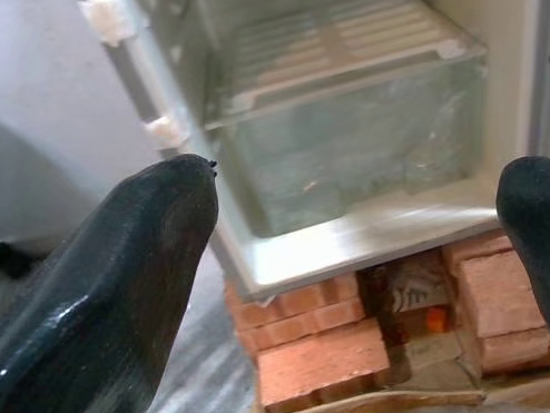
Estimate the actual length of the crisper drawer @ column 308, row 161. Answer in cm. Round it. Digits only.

37

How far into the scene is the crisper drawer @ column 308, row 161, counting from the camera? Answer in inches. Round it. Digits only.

26

